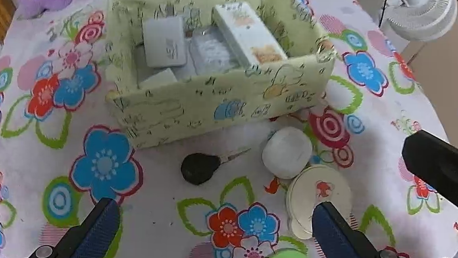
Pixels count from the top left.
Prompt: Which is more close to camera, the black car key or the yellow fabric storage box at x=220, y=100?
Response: The yellow fabric storage box

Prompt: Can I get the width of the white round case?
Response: 4.7 centimeters

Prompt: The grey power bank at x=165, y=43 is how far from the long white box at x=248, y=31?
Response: 9.2 centimeters

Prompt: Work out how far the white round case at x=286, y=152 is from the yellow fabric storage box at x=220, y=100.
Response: 9.2 centimeters

